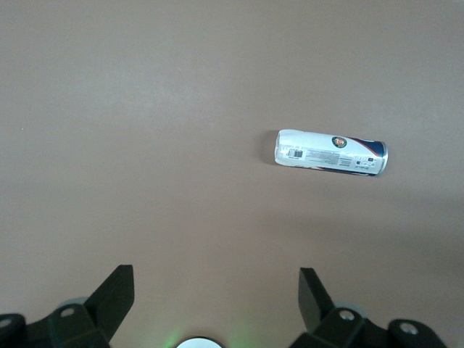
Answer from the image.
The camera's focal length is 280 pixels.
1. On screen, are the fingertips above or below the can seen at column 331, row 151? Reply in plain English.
The fingertips appear below the can seen at column 331, row 151 in the frame.
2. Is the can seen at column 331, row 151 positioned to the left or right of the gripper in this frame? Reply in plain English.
To center on the can seen at column 331, row 151, the arm must translate right.
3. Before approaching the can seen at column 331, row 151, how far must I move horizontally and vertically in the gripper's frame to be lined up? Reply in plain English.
To line the gripper up with the can seen at column 331, row 151 in its own frame, it should move 7.9 in right and 3.1 in up.
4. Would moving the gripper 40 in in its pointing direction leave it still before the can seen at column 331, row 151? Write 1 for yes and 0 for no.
0
